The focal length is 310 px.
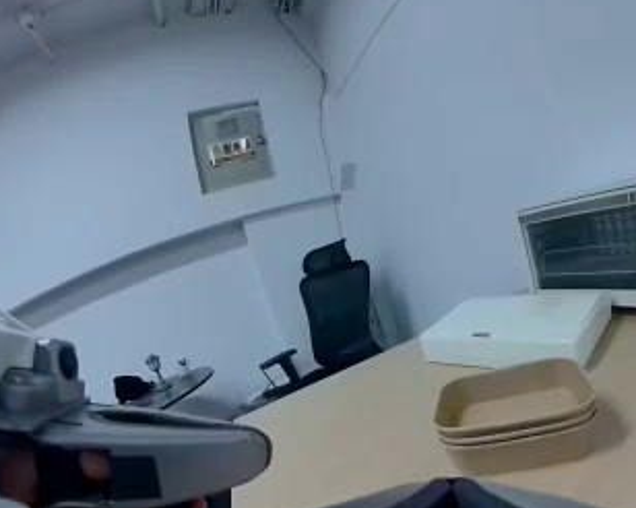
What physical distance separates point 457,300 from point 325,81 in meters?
1.867

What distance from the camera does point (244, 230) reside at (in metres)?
2.175

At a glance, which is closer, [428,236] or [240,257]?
[428,236]

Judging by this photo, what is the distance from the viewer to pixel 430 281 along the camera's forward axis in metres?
1.531

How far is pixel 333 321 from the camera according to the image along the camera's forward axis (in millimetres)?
1843

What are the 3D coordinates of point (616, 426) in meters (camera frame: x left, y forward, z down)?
(-0.291, 0.182, 0.169)

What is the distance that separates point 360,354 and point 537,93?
1282 mm

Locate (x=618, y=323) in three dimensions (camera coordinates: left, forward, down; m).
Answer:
(-0.532, 0.376, 0.104)

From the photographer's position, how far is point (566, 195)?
19.03 inches

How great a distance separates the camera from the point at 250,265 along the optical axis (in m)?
2.169

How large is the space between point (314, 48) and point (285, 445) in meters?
2.640

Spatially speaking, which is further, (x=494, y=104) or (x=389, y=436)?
(x=494, y=104)

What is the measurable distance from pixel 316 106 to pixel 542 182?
1.903 m

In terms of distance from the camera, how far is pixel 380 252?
6.602ft

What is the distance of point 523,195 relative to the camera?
2.831 feet

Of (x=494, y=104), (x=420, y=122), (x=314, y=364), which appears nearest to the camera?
(x=494, y=104)

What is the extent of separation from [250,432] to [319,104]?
8.231ft

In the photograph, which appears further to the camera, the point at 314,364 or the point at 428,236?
the point at 314,364

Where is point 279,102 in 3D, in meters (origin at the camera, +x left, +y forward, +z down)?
(0.312, 2.303, -1.065)

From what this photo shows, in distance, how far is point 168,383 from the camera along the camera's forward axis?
5.476ft

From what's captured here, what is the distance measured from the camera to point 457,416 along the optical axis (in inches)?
12.29

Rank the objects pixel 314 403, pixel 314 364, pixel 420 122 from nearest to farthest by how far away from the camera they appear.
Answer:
1. pixel 314 403
2. pixel 420 122
3. pixel 314 364

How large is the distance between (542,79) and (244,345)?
208.2cm
